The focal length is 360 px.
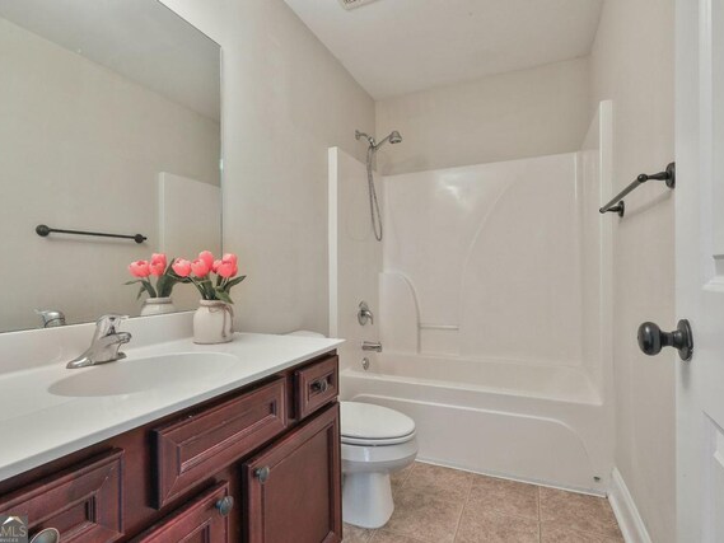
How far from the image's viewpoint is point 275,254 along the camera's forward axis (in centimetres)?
176

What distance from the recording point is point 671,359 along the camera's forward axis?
3.46ft

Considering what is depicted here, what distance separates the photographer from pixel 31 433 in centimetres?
52

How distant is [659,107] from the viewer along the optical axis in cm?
116

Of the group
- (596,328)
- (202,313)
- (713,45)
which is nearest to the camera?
(713,45)

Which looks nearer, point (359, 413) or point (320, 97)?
point (359, 413)

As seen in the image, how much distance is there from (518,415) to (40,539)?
6.14ft

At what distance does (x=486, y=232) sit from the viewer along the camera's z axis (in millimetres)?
2626

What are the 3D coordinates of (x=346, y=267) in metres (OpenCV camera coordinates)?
(-0.10, -0.03, 2.32)

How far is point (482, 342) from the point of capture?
8.58 feet

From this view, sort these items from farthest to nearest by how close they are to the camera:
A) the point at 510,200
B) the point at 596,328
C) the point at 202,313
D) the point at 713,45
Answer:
the point at 510,200 → the point at 596,328 → the point at 202,313 → the point at 713,45

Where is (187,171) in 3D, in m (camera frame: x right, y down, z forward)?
(-0.66, -0.38, 1.33)

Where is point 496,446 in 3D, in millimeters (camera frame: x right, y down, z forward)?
(699, 911, 1864)

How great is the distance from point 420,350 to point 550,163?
1.61m

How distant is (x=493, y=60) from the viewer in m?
2.45

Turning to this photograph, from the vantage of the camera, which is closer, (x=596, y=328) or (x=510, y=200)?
(x=596, y=328)

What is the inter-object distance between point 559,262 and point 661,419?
144cm

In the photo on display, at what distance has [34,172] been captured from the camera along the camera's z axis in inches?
36.1

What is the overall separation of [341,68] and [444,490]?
8.65ft

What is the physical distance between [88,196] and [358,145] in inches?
77.0

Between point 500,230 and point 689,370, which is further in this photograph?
point 500,230

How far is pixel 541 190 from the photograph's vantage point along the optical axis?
2.47m

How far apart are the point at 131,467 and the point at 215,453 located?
7.1 inches
